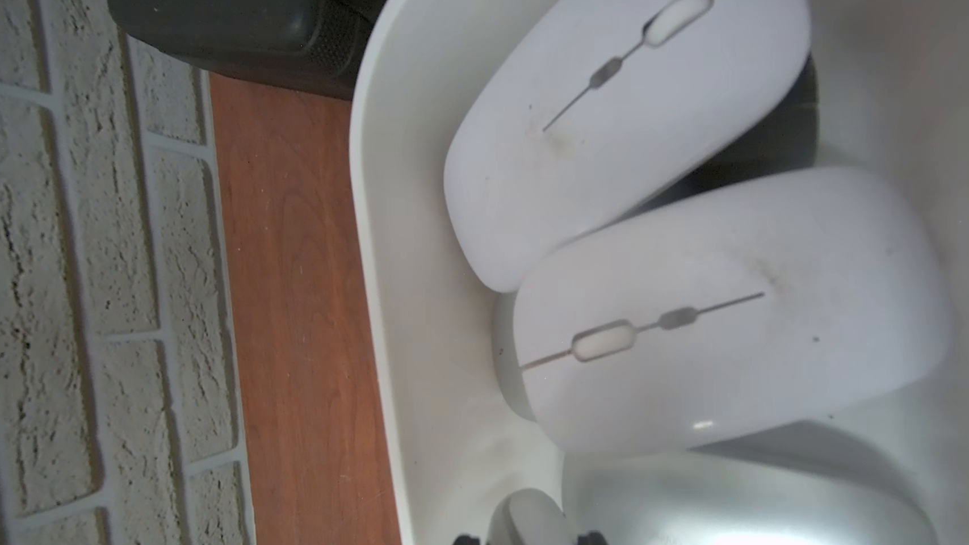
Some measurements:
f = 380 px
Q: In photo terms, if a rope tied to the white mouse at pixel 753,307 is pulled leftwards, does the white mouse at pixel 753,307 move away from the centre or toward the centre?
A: toward the centre
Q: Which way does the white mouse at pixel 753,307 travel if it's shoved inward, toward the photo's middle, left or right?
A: left
